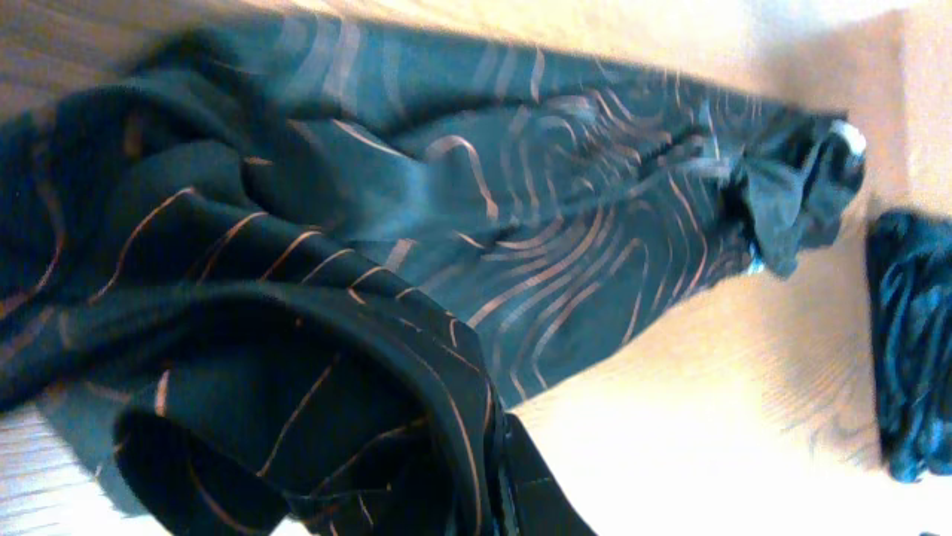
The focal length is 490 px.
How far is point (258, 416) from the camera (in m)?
0.100
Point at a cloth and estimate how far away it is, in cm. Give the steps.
Position in the image: (911, 237)
Edges: (909, 210), (909, 481)
Apparent size = 481 - 210 = 271 px
Physical size ≈ 32.6 cm
Distance = focal length * physical size / apparent size = 490 * 32.6 / 271 = 58.9 cm
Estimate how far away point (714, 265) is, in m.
0.314
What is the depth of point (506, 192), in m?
0.212
